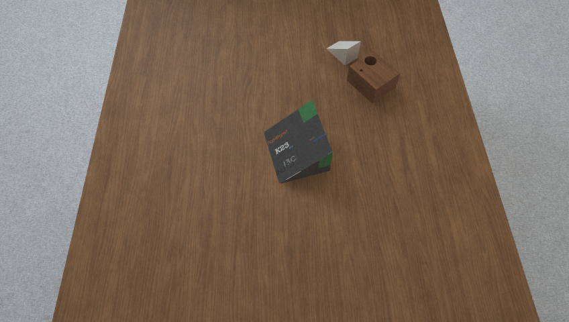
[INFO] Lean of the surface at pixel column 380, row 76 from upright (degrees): 90
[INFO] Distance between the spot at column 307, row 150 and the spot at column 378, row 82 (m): 0.241
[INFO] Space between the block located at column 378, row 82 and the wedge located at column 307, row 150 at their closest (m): 0.144
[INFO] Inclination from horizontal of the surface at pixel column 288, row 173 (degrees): 35
